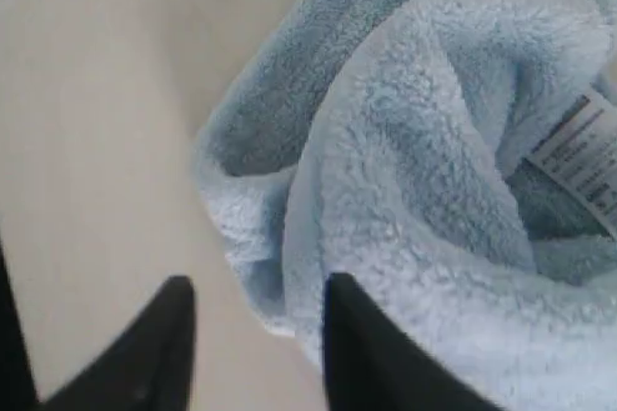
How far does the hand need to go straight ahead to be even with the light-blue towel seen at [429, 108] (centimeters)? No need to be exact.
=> 6 centimetres
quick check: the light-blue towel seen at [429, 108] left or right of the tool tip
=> Right
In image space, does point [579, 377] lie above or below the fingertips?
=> Below
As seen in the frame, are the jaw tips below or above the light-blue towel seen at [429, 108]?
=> Below
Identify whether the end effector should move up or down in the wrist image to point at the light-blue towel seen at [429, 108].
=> Up
